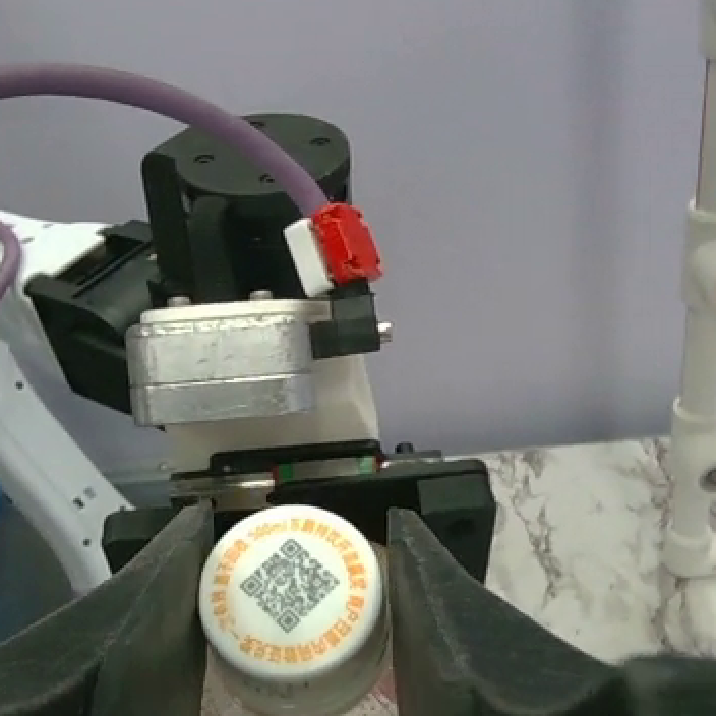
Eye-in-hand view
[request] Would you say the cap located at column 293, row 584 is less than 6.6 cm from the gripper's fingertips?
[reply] Yes.
